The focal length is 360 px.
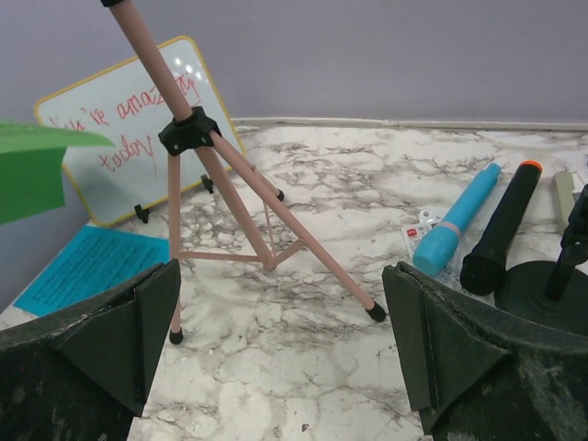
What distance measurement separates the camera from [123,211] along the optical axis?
745mm

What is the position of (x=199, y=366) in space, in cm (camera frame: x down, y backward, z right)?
(19.9, -49.9, -13.5)

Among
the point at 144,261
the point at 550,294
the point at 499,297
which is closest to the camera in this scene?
the point at 550,294

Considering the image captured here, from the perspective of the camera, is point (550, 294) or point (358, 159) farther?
point (358, 159)

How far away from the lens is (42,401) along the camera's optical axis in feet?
0.228

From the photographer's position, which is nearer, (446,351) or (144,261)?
(446,351)

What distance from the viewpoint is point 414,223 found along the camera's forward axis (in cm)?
55.7

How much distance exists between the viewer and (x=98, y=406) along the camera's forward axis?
0.294 ft

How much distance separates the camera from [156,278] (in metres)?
0.127

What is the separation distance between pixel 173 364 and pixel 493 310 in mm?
510

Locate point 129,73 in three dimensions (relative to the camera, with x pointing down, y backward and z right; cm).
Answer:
(-29.9, -71.1, -33.4)

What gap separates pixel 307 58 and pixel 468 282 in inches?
21.29

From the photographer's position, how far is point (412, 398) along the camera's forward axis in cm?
11.8

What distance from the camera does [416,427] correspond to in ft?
1.245

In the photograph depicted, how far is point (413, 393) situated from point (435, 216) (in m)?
0.474

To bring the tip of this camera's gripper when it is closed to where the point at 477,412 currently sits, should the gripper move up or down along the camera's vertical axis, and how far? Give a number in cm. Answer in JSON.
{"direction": "down", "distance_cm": 2.1}

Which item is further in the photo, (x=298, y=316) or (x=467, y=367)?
(x=298, y=316)

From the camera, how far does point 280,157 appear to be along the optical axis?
0.772 metres

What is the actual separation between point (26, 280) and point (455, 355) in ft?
3.053

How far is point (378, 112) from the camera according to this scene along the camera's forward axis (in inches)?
30.12

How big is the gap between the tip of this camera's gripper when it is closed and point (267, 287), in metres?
0.416

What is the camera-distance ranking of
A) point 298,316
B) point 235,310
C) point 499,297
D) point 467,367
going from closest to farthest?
point 467,367 < point 499,297 < point 298,316 < point 235,310

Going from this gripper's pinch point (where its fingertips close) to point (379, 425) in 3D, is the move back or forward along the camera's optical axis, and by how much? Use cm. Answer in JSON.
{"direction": "forward", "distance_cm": 24.1}

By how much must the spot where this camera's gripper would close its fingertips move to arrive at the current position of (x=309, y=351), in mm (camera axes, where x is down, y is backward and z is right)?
(148, -320, 22)

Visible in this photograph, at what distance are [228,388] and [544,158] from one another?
0.590m

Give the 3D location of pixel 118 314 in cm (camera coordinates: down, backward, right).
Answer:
(2.6, -10.0, -5.0)

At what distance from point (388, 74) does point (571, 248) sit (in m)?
0.491
